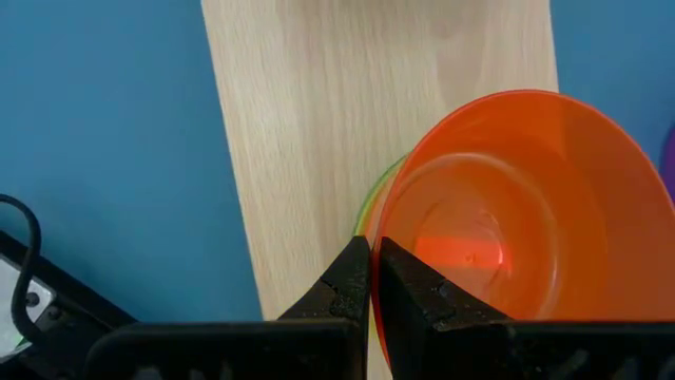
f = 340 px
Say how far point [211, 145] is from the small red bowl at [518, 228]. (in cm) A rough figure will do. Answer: 18 cm
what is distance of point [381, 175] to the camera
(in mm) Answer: 196 mm
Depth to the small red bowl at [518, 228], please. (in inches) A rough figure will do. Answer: 6 in
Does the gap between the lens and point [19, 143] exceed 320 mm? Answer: nope
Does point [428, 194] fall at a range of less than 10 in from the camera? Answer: yep
